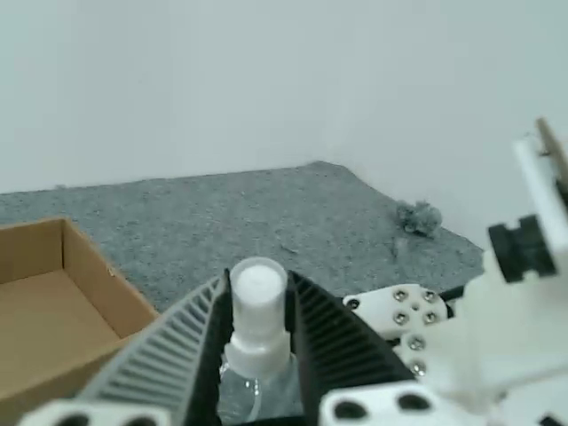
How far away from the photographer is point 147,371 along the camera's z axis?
3.32 inches

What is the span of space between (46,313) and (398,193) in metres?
0.62

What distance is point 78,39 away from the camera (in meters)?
0.49

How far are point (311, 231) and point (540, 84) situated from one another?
1.264 feet

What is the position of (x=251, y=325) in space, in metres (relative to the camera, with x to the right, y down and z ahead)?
(-0.010, 0.034, 0.124)

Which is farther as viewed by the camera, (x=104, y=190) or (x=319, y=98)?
(x=319, y=98)

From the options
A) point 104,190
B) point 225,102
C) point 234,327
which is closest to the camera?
point 234,327

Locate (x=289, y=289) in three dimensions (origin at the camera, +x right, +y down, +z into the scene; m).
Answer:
(0.002, 0.022, 0.119)

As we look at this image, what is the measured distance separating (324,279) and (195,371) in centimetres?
37.8

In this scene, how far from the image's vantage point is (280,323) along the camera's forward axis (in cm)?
12.6

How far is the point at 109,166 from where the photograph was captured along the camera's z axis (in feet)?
1.96

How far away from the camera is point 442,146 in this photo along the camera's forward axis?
690 mm

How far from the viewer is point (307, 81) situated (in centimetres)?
77.0

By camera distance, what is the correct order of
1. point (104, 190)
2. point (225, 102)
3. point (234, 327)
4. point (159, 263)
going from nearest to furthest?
point (234, 327), point (159, 263), point (104, 190), point (225, 102)

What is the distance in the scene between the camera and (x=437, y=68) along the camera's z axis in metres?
0.67

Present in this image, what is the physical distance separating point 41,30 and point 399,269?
52.6 centimetres

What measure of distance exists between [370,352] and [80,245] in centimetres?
32.4

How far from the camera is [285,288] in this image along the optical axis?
12.1 cm

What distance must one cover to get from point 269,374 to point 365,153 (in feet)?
2.35

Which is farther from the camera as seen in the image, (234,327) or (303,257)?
(303,257)

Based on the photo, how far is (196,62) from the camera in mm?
606

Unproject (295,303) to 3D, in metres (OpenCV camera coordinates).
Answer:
(0.004, 0.025, 0.115)

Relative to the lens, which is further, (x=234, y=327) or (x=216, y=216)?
(x=216, y=216)
